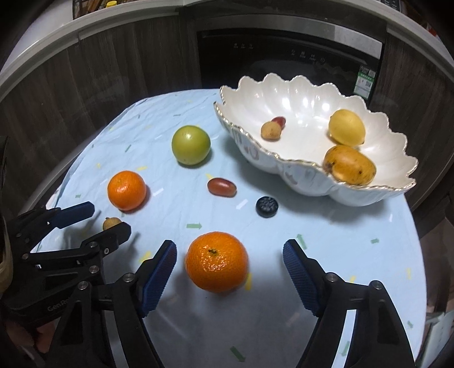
Pushing the blueberry away from the lemon: left or right, camera view?
Options: right | left
Answer: left
Would a person facing the camera see the green apple to the left of the lemon?
Options: no | yes
Answer: no
Is it accurate to tell a viewer of this photo that the green apple sits on the left side of the pear?
Options: no | yes
Answer: yes
A robot ignoring depth compares the image sizes of the pear and the red fruit located at (x=279, y=121). Would it overestimate or underestimate the true size of the red fruit located at (x=279, y=121) relative to the pear?
Options: overestimate | underestimate
Answer: underestimate
If a robot planned a grasp for the green apple assuming it was the size of the blueberry, would it underestimate or overestimate the object's width?
Options: underestimate | overestimate
Answer: underestimate
With a gradient filter shading the upper part of the frame, which of the blueberry or the lemon receives heavier shading?
Options: the blueberry | the lemon
Answer: the lemon
